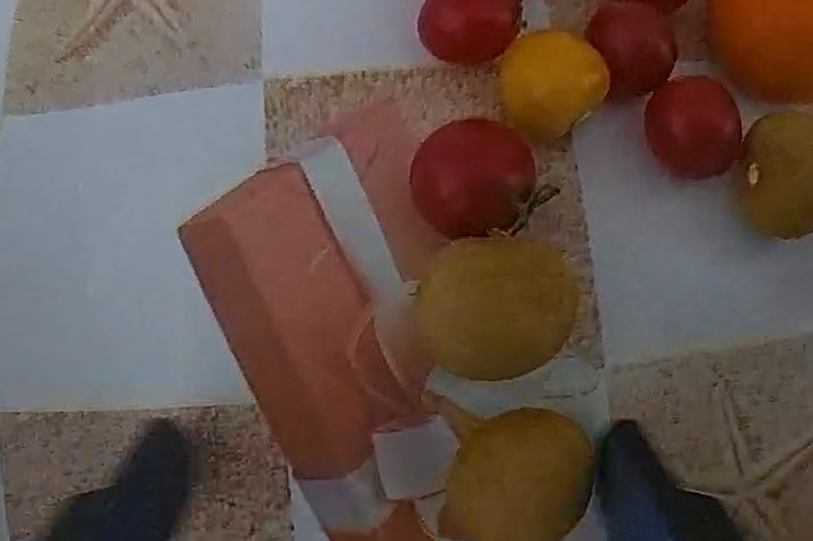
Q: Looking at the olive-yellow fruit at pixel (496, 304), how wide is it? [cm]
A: Around 2.8 cm across.
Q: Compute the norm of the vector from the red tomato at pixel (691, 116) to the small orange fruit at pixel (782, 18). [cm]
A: approx 3.1 cm
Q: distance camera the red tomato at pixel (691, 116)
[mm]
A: It's 122 mm away.
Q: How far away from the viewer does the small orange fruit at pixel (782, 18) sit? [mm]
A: Close to 116 mm.
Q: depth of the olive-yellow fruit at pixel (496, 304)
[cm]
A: About 10.9 cm from the camera.
